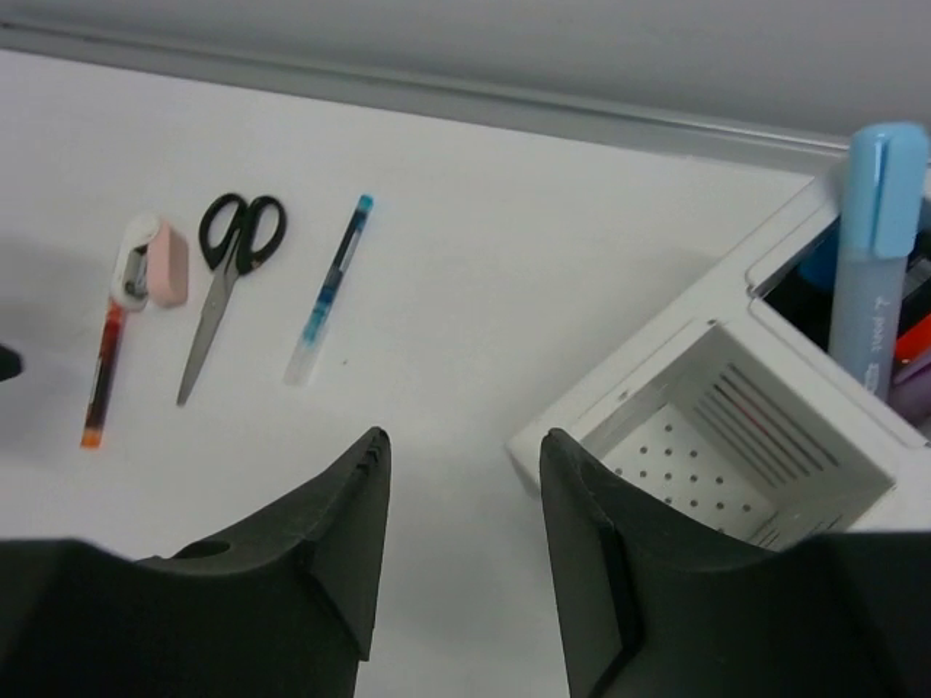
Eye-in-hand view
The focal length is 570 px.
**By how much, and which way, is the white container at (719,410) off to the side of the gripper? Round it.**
Right 11 cm

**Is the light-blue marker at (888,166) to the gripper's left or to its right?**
Right

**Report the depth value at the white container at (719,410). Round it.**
25 cm

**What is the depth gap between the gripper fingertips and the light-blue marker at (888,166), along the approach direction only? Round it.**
9 cm

